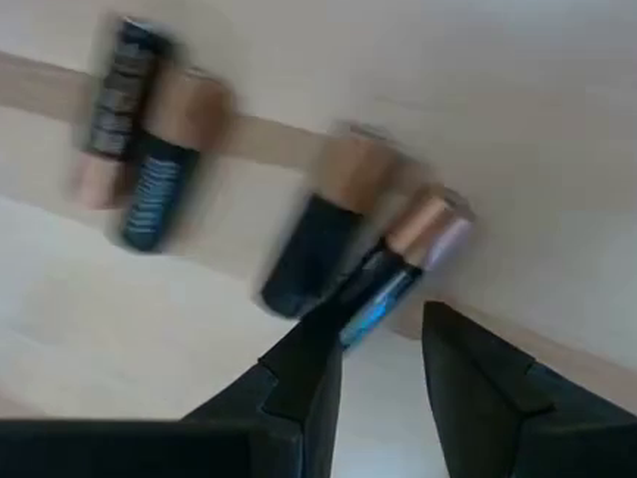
Work out how far the spot at (x=141, y=36) is from the camera's viewpoint. Measure in cm. Around 11.4cm.
please estimate depth for the spot at (x=462, y=278)
Measure in cm. Around 11.1cm.
If I'm looking through this camera, how far away is the spot at (x=172, y=299) in cm? Around 13.9cm.
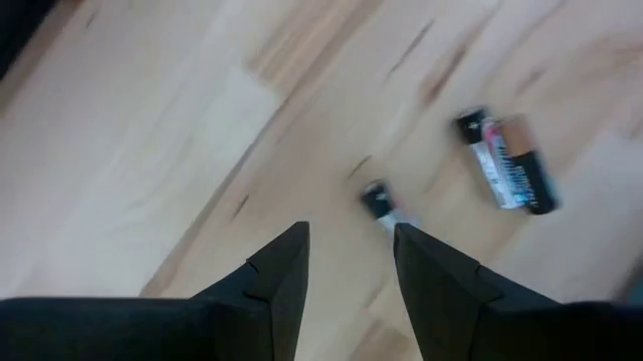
Work out how far the spot at (x=175, y=64) is from the camera's viewpoint. Measure in cm. Around 12.9cm.
please estimate depth for the spot at (x=166, y=292)
Measure in cm. Around 14.4cm.
If I'm looking through this camera, how far away is the spot at (x=414, y=63) in cm? Around 13.9cm.
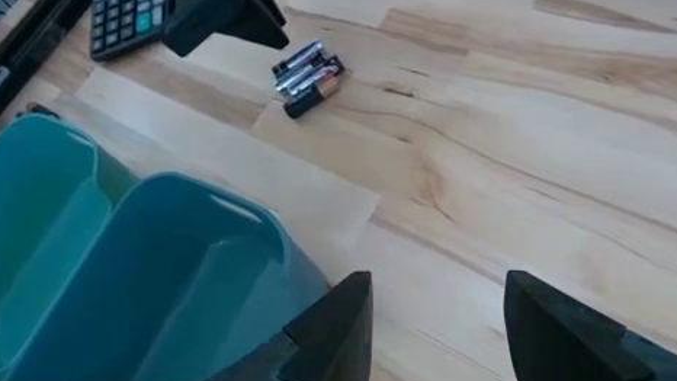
Work out how far the spot at (x=600, y=213) is from the camera's viewpoint. Measure in cm. Around 26.1cm.
please estimate depth for the spot at (x=369, y=301)
Measure in cm. Around 9.3cm.
If I'm looking through this camera, how far away is the spot at (x=250, y=176) in cm? Around 40.2cm.
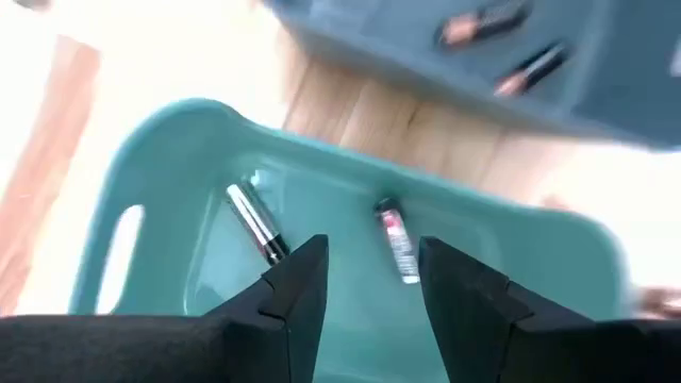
Work out how far the spot at (x=445, y=328) is from the camera's viewpoint. Measure in cm. Around 8.5cm.
please estimate depth for the spot at (x=122, y=27)
Measure in cm. Around 18.3cm.
If I'm looking through this camera, how far away is the spot at (x=632, y=140) in cm? Around 12.5cm.
